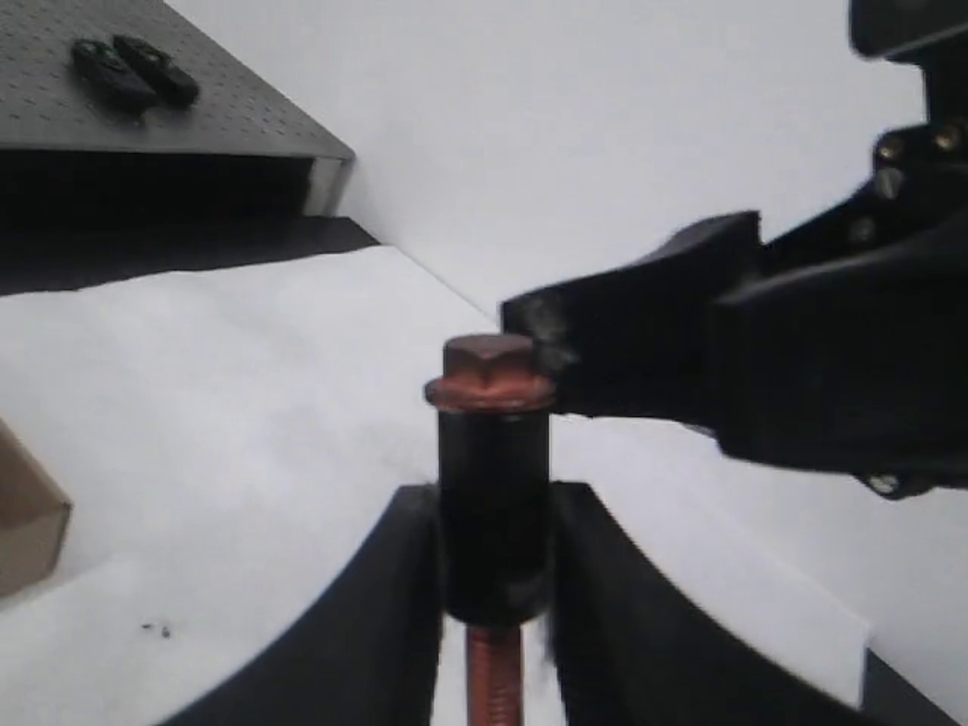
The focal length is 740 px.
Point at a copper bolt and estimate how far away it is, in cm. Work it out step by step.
Position in the image: (490, 369)
Opposite edges: (443, 374), (546, 374)
Apparent size = 546 - 443 = 103 px
Actual size: about 1.5 cm
Distance from the camera = focal length * actual size / apparent size = 740 * 1.5 / 103 = 10.8 cm
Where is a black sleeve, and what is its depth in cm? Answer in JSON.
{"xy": [490, 499], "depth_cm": 10.6}
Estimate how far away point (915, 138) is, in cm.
15.7
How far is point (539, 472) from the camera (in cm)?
10.9
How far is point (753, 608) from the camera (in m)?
0.584
